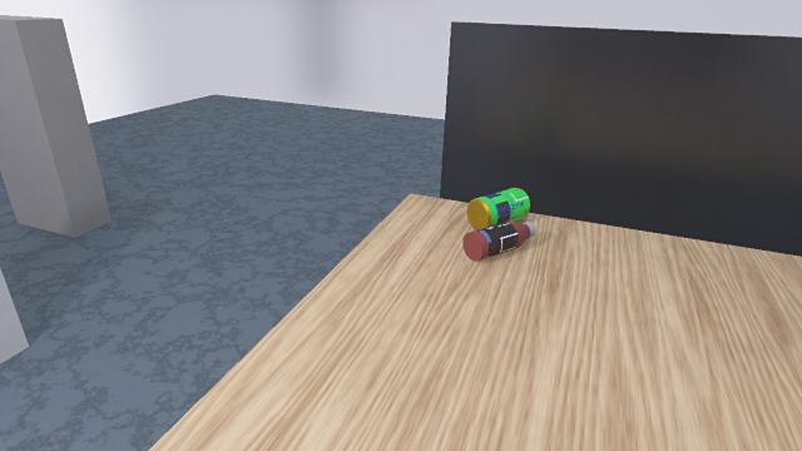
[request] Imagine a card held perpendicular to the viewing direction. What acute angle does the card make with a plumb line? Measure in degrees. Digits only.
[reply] 25
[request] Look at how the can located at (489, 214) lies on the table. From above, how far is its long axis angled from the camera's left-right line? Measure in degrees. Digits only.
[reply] 37
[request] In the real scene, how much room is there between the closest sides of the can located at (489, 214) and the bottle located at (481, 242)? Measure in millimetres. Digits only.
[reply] 28
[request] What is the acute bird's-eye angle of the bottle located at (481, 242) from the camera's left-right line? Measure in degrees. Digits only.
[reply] 33
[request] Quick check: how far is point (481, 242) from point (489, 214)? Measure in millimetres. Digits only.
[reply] 117
